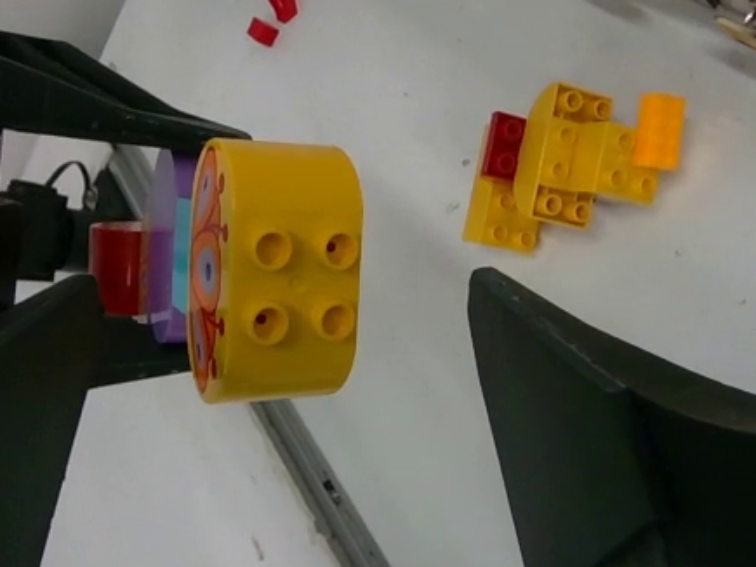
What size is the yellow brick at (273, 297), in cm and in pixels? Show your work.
True size ≈ 5.9 cm
Opposite edges: (268, 398), (281, 143)
Apparent size = √((281 - 268)² + (398 - 143)²) = 255 px
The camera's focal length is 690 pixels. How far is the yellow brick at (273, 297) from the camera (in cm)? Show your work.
Distance = focal length · true size / apparent size = 690 · 5.9 / 255 = 16.0 cm
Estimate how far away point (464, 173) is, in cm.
40.3
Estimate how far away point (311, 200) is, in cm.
15.4
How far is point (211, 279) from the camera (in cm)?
16.1
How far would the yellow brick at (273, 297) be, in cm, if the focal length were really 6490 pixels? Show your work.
Distance = focal length · true size / apparent size = 6490 · 5.9 / 255 = 150.2 cm
